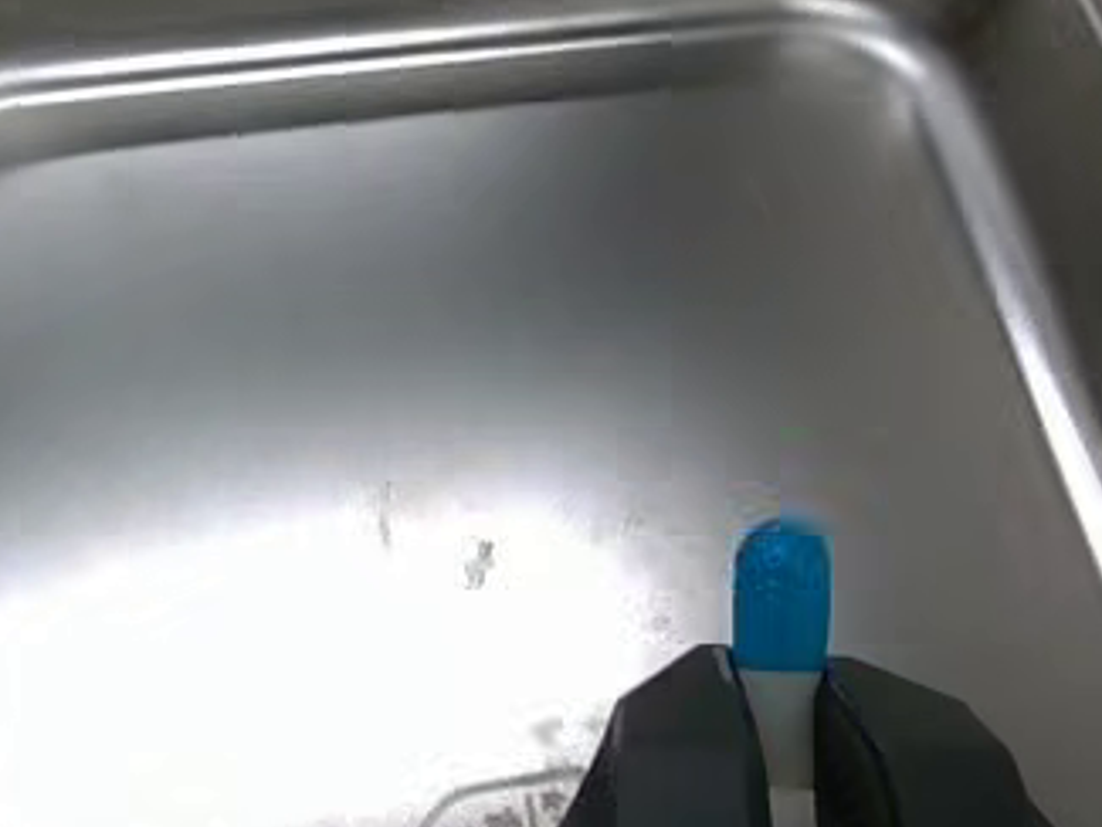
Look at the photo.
<question>How long is the blue-white capsule at (774, 594) please in millimeters? Roughly is fine. Return JSON.</question>
<answer>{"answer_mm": 21}</answer>
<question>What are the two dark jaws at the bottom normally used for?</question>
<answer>Gripping and holding things</answer>
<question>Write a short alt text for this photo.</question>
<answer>A dark gripper holds a small blue and white object over a shiny metal surface with a raised rim.</answer>
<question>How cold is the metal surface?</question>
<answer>I can't tell how cold the metal is from a photo.</answer>
<question>If I'm looking through this camera, how far away is the blue-white capsule at (774, 594) in millimeters? Roughly is fine. Return JSON.</question>
<answer>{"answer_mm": 93}</answer>
